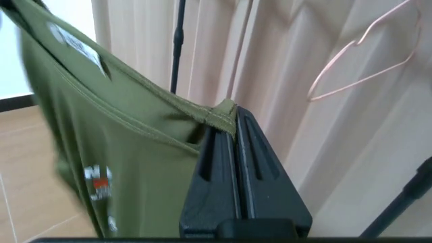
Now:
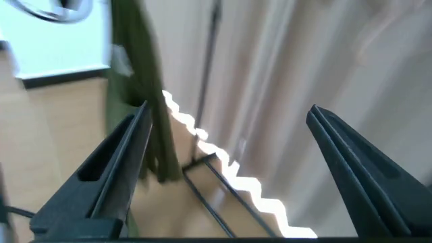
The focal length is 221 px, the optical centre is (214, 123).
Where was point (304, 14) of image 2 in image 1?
[264, 39]
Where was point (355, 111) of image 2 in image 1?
[319, 131]
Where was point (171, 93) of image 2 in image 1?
hidden
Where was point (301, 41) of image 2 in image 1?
[263, 64]
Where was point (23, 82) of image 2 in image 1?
out of view
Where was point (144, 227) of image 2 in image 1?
out of view
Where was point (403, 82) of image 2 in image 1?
[359, 103]
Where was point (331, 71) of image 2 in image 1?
[294, 93]
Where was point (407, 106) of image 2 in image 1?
[365, 126]
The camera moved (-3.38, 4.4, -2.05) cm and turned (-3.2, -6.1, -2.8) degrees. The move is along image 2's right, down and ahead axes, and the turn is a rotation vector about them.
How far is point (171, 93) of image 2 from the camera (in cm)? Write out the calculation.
Same point in image 1: hidden, so can't triangulate
Depth by eye ~ 145.6 cm
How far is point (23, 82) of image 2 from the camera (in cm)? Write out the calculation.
Same point in image 1: out of view, so can't triangulate
Depth by eye ~ 153.8 cm
